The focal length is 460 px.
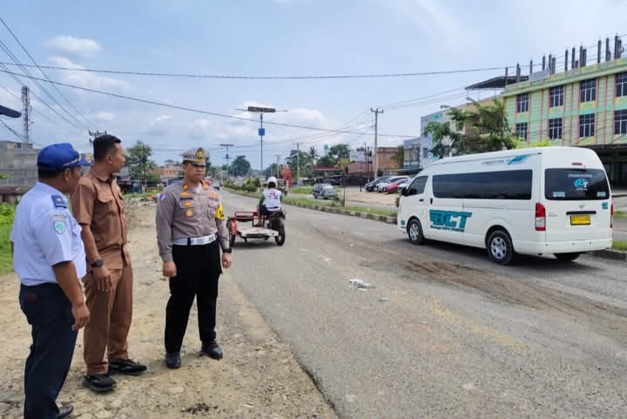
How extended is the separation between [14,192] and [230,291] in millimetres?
34351

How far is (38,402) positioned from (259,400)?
56.3 inches

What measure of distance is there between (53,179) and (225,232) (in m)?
1.80

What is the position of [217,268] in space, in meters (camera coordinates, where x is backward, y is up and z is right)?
(-4.10, -0.53, -0.85)

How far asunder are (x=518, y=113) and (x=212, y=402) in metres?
44.4

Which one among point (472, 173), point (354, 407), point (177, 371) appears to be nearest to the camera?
point (354, 407)

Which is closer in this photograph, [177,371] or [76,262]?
[76,262]

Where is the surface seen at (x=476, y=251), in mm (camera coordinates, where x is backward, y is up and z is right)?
(-10438, -945, 3690)

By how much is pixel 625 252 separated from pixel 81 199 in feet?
32.6

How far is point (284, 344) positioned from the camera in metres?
4.58

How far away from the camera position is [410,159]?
62.2 m

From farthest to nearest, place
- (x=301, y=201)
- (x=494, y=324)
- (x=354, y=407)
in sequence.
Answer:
(x=301, y=201) > (x=494, y=324) > (x=354, y=407)

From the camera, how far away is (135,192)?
63969 mm

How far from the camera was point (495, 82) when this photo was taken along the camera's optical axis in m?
49.8

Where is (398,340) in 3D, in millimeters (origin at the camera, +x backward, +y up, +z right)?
(-4633, -1310, 852)

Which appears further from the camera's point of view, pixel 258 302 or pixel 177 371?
pixel 258 302

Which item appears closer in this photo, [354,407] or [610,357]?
[354,407]

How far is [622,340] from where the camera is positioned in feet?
15.1

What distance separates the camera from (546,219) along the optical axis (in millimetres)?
7840

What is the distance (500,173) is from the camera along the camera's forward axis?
8.72 meters

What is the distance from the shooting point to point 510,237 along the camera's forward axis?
8.43 metres

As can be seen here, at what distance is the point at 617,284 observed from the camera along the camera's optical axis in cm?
707

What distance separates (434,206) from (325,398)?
311 inches
